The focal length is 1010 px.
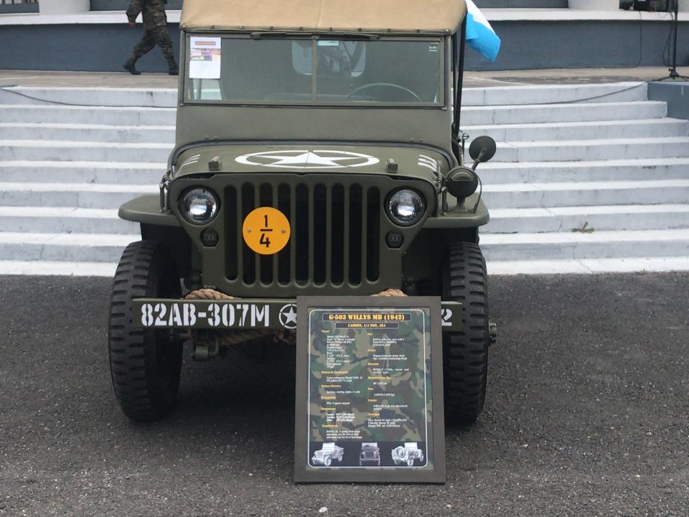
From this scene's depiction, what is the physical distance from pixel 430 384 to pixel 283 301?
29.9 inches

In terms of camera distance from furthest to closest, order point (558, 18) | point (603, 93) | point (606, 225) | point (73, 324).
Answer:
point (558, 18) → point (603, 93) → point (606, 225) → point (73, 324)

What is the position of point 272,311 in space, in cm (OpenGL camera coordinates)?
(-33, -24, -458)

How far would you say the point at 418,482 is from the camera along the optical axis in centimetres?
437

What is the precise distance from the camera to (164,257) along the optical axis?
5.18 m

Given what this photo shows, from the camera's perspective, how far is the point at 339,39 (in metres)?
5.82

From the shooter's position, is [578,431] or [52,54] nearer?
[578,431]

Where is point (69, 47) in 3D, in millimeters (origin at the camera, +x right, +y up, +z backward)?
(-4742, 3629, -17465)

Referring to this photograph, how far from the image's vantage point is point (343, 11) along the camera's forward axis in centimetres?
594

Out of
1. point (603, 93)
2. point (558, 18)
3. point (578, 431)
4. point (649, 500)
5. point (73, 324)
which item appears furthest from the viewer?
point (558, 18)

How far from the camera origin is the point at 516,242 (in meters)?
8.94

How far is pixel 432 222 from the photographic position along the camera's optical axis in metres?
4.85

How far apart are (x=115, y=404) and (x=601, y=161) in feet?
21.4

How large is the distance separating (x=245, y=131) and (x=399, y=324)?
69.1 inches

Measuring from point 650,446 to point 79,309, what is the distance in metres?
4.38

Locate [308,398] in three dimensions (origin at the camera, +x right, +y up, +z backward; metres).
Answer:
(-0.16, -0.61, -4.45)

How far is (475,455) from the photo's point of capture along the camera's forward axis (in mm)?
4758

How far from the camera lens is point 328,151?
5.29m

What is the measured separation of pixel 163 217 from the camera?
4988 mm

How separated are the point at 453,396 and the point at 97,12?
14055 mm

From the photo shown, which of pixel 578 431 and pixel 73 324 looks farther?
pixel 73 324

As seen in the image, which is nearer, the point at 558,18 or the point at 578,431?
the point at 578,431

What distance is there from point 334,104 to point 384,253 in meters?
1.28
